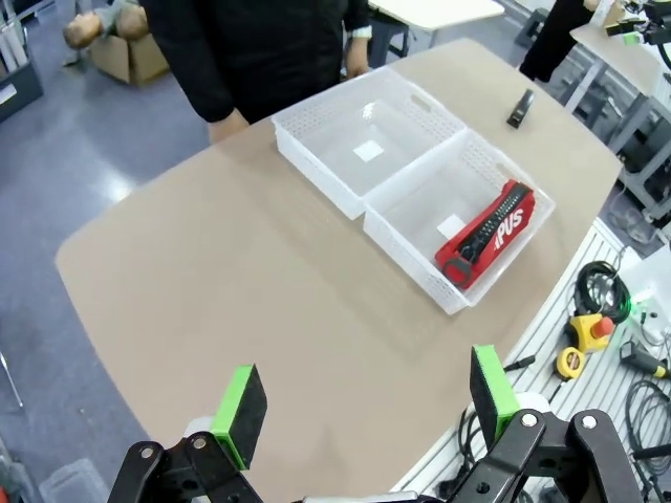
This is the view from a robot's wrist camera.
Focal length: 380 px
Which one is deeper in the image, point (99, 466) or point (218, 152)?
point (99, 466)
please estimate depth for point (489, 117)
around 79.5 centimeters
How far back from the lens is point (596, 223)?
around 88.0 centimeters
